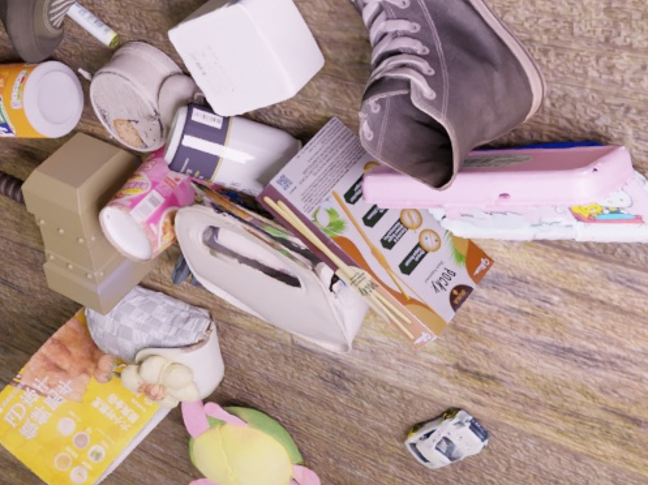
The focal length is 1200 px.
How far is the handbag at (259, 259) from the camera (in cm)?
111.0
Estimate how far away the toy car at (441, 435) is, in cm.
120.8
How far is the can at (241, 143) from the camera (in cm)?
107.9
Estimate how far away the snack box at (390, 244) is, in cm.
101.9
